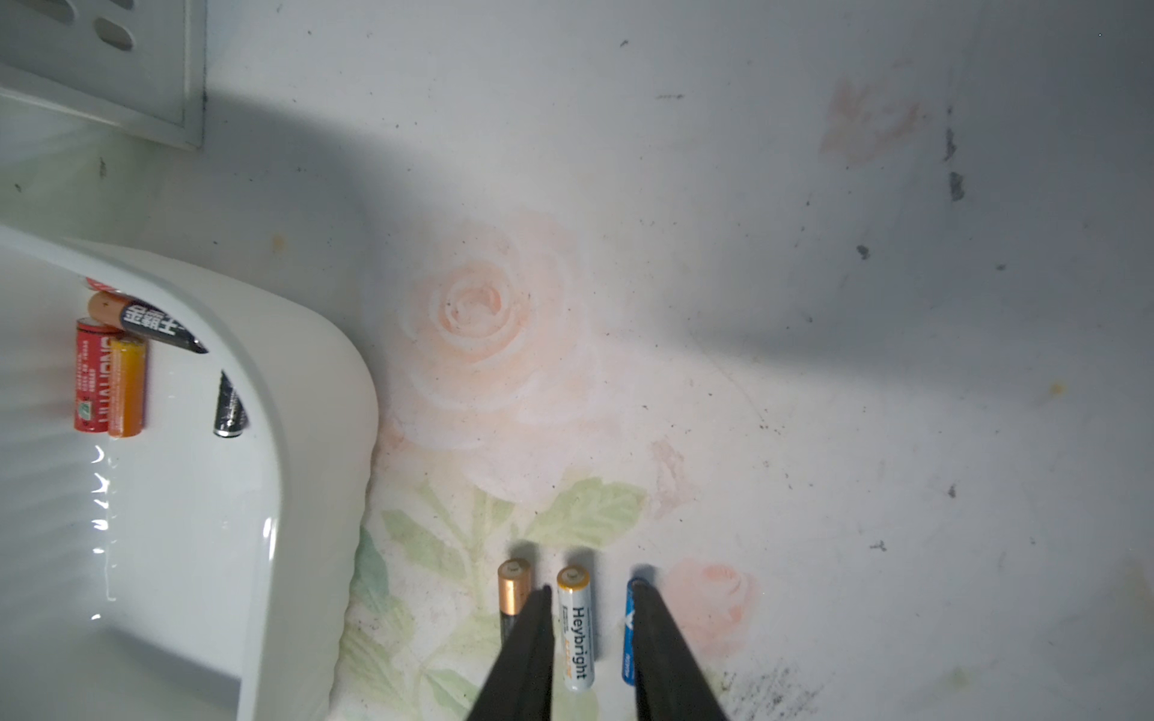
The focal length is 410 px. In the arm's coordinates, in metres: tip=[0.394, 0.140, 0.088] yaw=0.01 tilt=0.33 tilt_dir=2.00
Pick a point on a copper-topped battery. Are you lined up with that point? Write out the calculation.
Copper-topped battery: pixel (512, 593)
Going straight down, the gripper lands at: (606, 469)
Error right in the image ≈ -0.038 m
Error up in the image ≈ -0.050 m
Image right, in the arm's axes = (cos(yaw), sin(yaw)) = (cos(0.01), sin(0.01)) = (1.000, 0.010)
Image up, in the arm's axes = (-sin(yaw), cos(yaw)) = (-0.010, 1.000)
Move = error right * image right + error up * image up = -0.038 * (1.000, 0.010) + (-0.050) * (-0.010, 1.000) = (-0.037, -0.050) m
Target = tip + move = (0.394, 0.140) + (-0.037, -0.050) = (0.357, 0.090) m
Length of the move = sqrt((-0.037)^2 + (-0.050)^2) = 0.062 m
Lined up (within 0.02 m)? 0.062 >= 0.02, so no
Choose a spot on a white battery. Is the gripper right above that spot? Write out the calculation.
White battery: pixel (577, 623)
Going straight down, the gripper lands at: (606, 469)
Error right in the image ≈ -0.011 m
Error up in the image ≈ -0.059 m
Image right, in the arm's axes = (cos(yaw), sin(yaw)) = (cos(0.01), sin(0.01)) = (1.000, 0.010)
Image up, in the arm's axes = (-sin(yaw), cos(yaw)) = (-0.010, 1.000)
Move = error right * image right + error up * image up = -0.011 * (1.000, 0.010) + (-0.059) * (-0.010, 1.000) = (-0.010, -0.059) m
Target = tip + move = (0.394, 0.140) + (-0.010, -0.059) = (0.384, 0.081) m
Length of the move = sqrt((-0.010)^2 + (-0.059)^2) = 0.060 m
Lined up (within 0.02 m)? 0.060 >= 0.02, so no
